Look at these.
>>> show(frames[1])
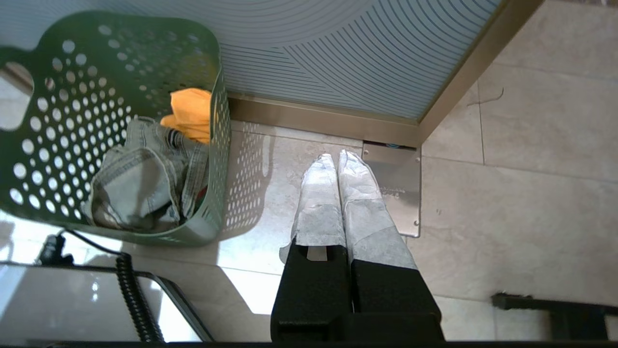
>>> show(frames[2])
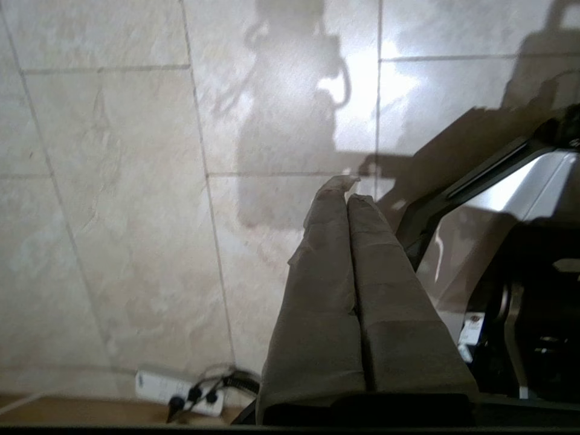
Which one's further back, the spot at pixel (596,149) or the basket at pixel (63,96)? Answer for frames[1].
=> The spot at pixel (596,149), it's more distant.
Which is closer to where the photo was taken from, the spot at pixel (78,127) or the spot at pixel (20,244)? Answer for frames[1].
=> The spot at pixel (78,127), by the look of it.
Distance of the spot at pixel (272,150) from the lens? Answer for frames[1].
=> The camera is 79.6 cm from the spot at pixel (272,150).
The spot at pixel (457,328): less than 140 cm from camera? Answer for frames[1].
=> yes
